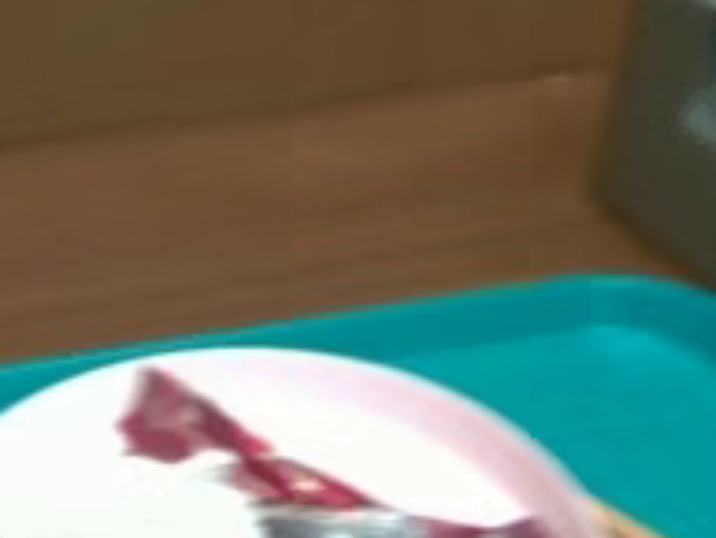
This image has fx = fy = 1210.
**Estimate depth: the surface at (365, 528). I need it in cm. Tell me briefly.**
Estimated at 34.8 centimeters.

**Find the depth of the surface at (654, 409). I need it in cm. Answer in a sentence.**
That's 43.2 centimeters.

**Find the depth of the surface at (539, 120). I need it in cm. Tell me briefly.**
Roughly 65.3 centimeters from the viewpoint.

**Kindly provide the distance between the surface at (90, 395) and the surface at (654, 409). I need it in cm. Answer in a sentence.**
That's roughly 18.6 centimeters.

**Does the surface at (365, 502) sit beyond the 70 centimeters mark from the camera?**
No

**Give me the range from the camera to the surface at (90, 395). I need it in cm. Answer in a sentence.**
The camera is 38.2 centimeters from the surface at (90, 395).

